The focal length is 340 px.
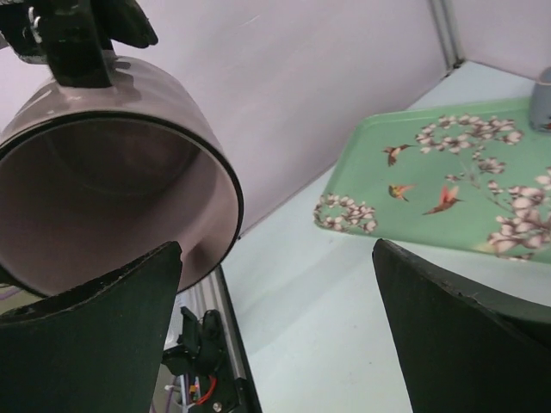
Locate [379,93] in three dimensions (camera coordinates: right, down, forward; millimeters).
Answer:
(226, -260, 757)

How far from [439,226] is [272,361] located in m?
0.349

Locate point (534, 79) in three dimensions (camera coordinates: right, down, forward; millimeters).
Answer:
(463, -234, 604)

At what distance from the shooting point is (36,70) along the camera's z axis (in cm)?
53.3

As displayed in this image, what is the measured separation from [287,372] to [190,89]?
529 millimetres

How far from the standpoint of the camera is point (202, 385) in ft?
1.949

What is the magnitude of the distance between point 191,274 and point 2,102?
0.589m

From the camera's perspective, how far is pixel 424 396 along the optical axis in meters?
0.099

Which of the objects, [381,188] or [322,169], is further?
[322,169]

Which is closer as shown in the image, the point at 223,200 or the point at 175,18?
the point at 223,200

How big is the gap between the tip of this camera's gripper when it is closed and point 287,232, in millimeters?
565

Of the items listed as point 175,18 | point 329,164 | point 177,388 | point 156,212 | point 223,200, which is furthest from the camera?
point 329,164

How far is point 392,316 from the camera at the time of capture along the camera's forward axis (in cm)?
12.6

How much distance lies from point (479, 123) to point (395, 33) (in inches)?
10.10

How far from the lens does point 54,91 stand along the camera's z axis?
117 mm

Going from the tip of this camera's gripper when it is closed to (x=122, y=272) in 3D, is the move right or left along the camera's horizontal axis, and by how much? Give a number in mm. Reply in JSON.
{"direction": "left", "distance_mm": 48}

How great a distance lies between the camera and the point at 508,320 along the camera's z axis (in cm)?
6.2

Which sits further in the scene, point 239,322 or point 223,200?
point 239,322

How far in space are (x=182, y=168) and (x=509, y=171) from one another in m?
0.526

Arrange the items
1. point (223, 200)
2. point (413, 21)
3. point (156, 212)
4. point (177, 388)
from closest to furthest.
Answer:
point (223, 200)
point (156, 212)
point (177, 388)
point (413, 21)

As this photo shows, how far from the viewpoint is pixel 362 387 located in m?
0.458

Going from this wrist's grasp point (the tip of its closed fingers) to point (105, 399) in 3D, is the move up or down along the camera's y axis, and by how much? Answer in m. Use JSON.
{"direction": "down", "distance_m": 0.032}

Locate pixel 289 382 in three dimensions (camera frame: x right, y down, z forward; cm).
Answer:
(1.6, 27.1, 52.1)

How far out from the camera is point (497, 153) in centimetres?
54.5

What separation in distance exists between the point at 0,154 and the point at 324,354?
502 millimetres

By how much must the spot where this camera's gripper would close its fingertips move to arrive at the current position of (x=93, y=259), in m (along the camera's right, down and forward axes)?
(-0.090, 0.008, 0.015)

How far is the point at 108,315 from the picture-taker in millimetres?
86
